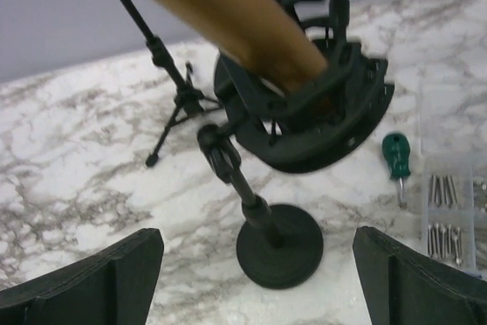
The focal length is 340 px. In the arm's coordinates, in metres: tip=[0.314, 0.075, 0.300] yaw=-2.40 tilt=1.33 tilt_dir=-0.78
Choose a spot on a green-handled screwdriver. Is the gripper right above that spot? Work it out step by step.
Green-handled screwdriver: pixel (395, 148)
Where the gripper would land: (317, 312)
Error right in the image ~ 0.114 m
Error up in the image ~ 0.185 m
Image right, in the arm's axes = (cos(yaw), sin(yaw)) = (cos(-2.40), sin(-2.40)) = (-0.737, -0.675)
Image up, in the arm's axes = (-sin(yaw), cos(yaw)) = (0.675, -0.737)
Move = error right * image right + error up * image up = 0.114 * (-0.737, -0.675) + 0.185 * (0.675, -0.737) = (0.041, -0.213) m
Target = tip + move = (0.314, 0.075) + (0.041, -0.213) = (0.355, -0.138) m
Length of the move = sqrt(0.041**2 + (-0.213)**2) = 0.217 m
Lined up (within 0.02 m)? 0.217 >= 0.02, so no
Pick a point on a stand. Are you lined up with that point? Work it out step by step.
Stand: pixel (188, 95)
Where the gripper would land: (317, 312)
Error right in the image ~ -0.154 m
Error up in the image ~ 0.286 m
Image right, in the arm's axes = (cos(yaw), sin(yaw)) = (cos(-2.40), sin(-2.40)) = (-0.737, -0.675)
Image up, in the arm's axes = (-sin(yaw), cos(yaw)) = (0.675, -0.737)
Move = error right * image right + error up * image up = -0.154 * (-0.737, -0.675) + 0.286 * (0.675, -0.737) = (0.307, -0.107) m
Target = tip + move = (0.314, 0.075) + (0.307, -0.107) = (0.621, -0.032) m
Length of the move = sqrt(0.307**2 + (-0.107)**2) = 0.325 m
Lined up (within 0.02 m)? 0.325 >= 0.02, so no
